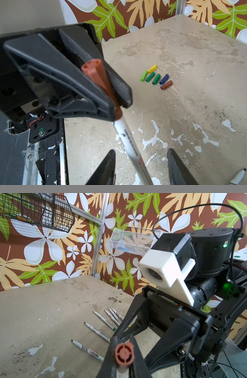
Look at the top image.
The side offset from the fingertips to the brown cap at (100, 79) works out to 0.023m left.
The horizontal offset in the image from the tool tip to the white barrel at (131, 148) is 0.006m left.
In the tool frame, the up-or-down offset from the tool line to the white barrel at (131, 148) is 0.008m up.
